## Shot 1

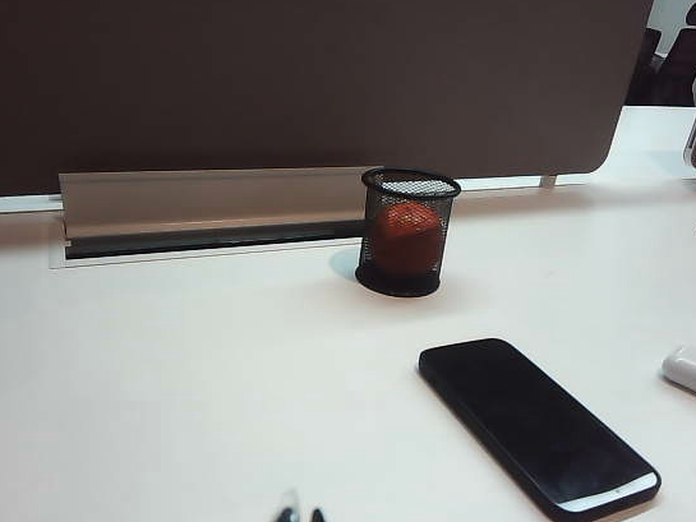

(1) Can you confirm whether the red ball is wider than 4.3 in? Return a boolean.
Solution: False
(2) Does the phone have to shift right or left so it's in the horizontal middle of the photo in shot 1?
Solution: Left
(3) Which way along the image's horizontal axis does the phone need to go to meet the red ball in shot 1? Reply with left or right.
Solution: Left
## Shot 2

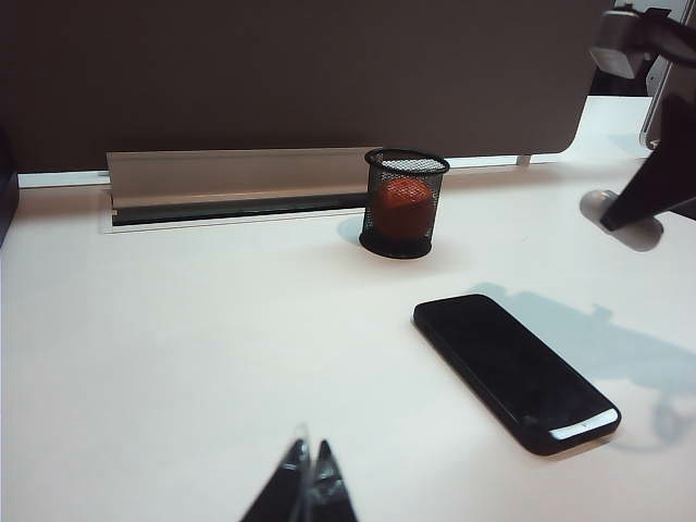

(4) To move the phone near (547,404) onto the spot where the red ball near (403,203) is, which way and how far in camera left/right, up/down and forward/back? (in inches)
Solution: Left 3.2 in, then up 6.2 in, then forward 7.2 in
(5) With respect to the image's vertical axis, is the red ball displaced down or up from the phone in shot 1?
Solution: Up
